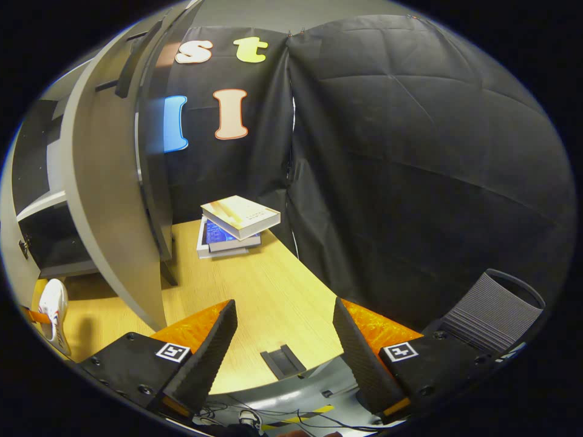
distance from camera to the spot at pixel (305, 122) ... 780 mm.
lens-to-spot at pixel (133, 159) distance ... 229 mm.
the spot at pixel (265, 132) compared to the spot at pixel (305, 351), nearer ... The spot at pixel (305, 351).
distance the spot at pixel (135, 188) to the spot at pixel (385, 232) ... 702 mm.
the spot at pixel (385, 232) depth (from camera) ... 617 mm.
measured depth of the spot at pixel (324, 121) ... 694 mm.
